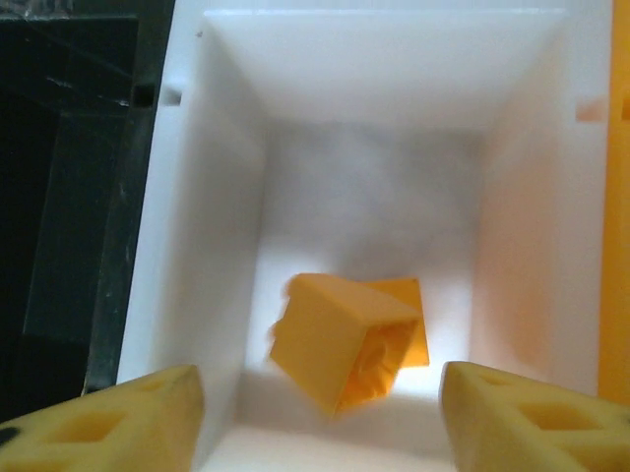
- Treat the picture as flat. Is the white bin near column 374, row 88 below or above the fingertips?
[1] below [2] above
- [2] above
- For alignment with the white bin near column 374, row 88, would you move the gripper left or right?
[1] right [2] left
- [1] right
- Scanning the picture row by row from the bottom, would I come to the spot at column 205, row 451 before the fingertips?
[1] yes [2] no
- [1] yes
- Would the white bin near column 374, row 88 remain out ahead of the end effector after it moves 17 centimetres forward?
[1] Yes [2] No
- [2] No
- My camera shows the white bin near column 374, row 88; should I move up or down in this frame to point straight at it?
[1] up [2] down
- [1] up
